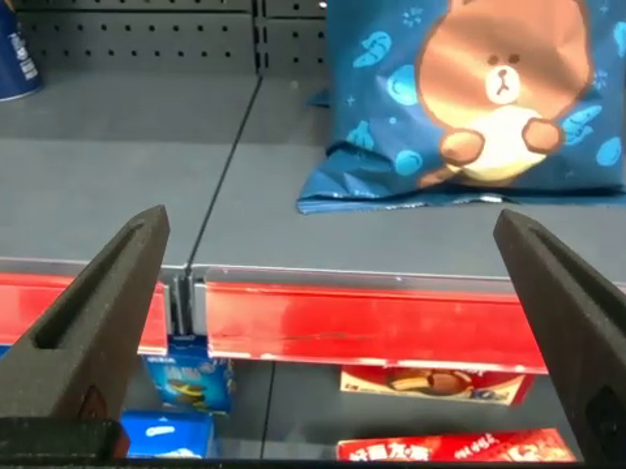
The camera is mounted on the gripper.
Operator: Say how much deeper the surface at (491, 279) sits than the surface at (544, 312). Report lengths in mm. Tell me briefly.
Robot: by 116 millimeters
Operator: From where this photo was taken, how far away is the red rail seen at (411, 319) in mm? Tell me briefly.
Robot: 213 millimeters or so.
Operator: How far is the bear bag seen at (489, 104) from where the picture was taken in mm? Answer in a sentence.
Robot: That's 228 millimeters.
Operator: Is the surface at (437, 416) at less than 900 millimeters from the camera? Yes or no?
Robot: Yes.
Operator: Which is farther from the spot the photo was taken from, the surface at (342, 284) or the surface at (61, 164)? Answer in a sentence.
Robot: The surface at (61, 164) is deeper.
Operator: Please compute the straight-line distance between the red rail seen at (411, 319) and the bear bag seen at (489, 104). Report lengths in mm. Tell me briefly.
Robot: Around 122 millimeters, point to point.
